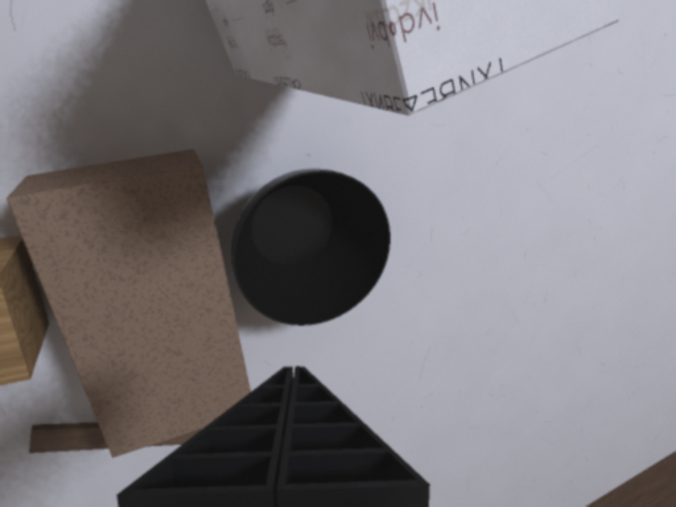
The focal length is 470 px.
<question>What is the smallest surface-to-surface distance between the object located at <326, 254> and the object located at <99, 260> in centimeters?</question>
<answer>0.5</answer>
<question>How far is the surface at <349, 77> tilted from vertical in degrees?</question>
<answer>0</answer>
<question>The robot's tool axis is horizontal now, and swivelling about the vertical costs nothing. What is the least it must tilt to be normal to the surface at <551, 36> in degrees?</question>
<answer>90</answer>
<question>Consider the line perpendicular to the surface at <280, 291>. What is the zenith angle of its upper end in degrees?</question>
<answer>64</answer>
